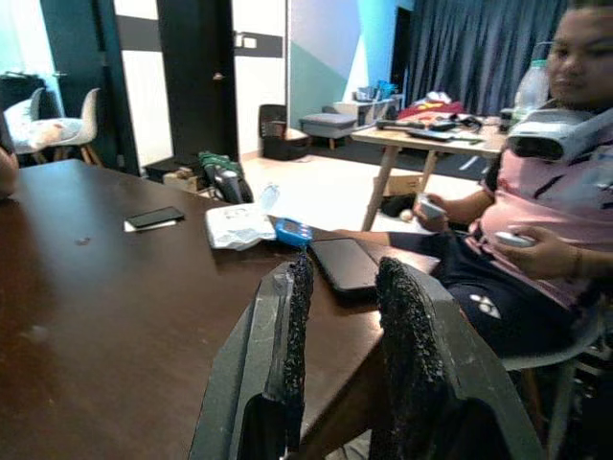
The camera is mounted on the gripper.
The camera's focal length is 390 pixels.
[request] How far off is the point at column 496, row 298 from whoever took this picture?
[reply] 74.2 centimetres
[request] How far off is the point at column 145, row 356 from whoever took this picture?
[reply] 35.5 centimetres
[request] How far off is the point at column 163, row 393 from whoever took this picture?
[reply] 31.3 centimetres
